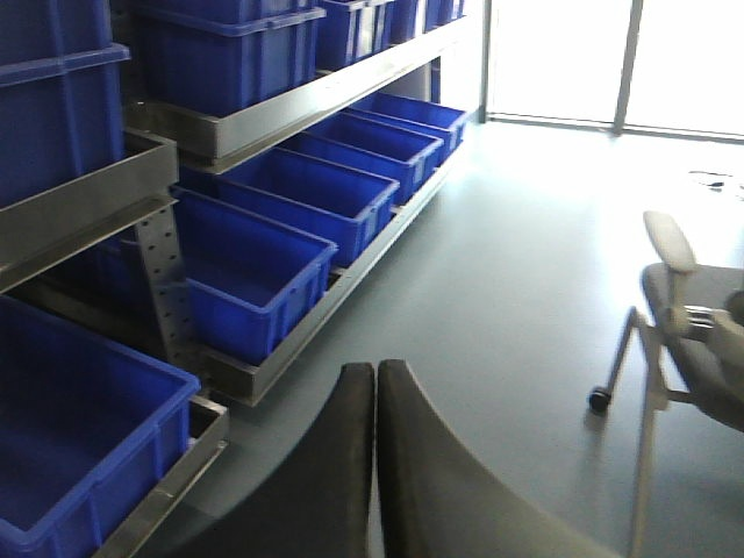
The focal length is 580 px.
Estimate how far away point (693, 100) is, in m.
3.271
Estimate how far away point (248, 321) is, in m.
1.238
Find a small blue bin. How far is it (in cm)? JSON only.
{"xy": [205, 66], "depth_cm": 101.7}
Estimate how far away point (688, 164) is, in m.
2.973
